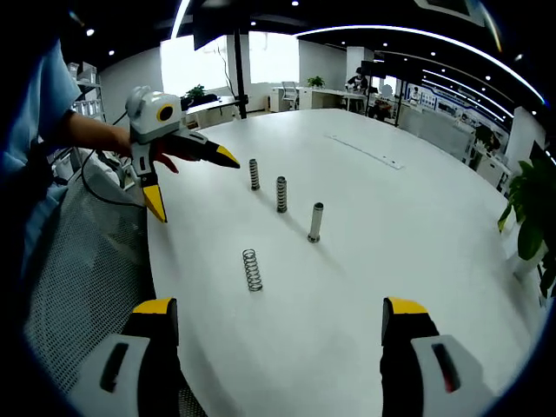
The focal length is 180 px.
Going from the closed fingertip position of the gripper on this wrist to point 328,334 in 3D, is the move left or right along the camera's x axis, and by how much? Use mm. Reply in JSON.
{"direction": "right", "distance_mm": 43}

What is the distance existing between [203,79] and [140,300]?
15.101 ft

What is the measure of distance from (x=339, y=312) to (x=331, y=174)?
0.287m

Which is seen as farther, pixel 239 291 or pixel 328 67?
pixel 328 67

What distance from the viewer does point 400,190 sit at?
13.08 inches

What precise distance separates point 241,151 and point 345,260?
401 mm

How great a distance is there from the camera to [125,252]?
20.7 cm

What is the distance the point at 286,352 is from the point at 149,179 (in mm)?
243

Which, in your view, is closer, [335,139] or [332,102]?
[335,139]

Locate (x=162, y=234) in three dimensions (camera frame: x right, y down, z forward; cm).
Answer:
(-19.3, 3.2, 25.2)

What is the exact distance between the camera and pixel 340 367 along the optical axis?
12.2cm

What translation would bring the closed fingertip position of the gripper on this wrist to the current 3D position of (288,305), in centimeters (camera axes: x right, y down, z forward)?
(0.4, 3.3, 5.1)

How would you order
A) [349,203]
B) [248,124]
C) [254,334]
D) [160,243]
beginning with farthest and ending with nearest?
[248,124]
[349,203]
[160,243]
[254,334]

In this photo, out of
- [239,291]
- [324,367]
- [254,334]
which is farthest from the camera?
[239,291]

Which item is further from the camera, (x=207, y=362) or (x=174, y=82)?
(x=174, y=82)

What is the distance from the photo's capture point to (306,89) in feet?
10.361

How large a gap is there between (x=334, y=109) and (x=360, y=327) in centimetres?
124.2

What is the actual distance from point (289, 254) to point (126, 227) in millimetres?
287

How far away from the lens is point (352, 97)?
289.6cm

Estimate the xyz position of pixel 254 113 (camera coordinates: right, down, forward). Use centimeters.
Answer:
(-71.0, -268.9, 426.6)

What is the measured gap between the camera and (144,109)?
0.155 metres

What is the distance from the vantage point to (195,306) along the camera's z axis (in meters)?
0.172

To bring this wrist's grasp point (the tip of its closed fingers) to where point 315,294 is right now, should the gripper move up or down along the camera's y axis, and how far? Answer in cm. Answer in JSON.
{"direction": "down", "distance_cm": 2.4}

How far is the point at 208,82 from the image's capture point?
3.162 m

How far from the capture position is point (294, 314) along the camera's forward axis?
0.168 meters

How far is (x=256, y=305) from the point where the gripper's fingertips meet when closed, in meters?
0.068

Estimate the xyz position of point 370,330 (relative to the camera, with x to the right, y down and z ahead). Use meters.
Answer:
(0.093, 0.120, 0.146)
